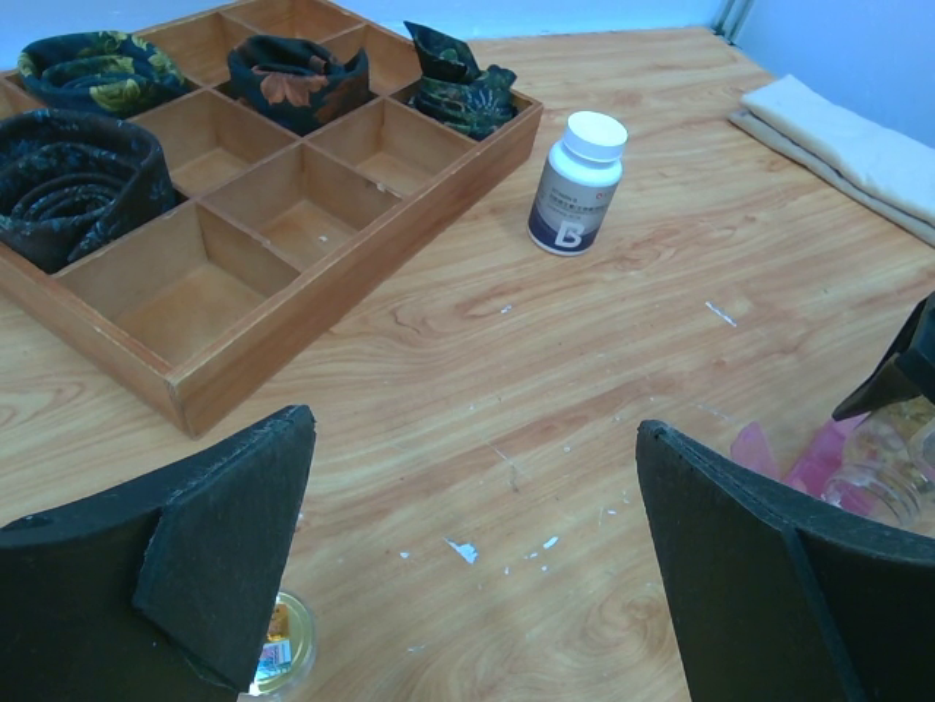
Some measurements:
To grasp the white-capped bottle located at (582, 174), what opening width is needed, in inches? Approximately 2 in
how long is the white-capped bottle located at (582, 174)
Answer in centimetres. Approximately 9 cm
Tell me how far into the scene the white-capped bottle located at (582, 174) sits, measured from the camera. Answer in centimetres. Approximately 36 cm
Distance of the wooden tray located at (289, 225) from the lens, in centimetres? Approximately 37 cm
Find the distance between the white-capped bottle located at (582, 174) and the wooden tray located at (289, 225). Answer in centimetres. Approximately 19 cm
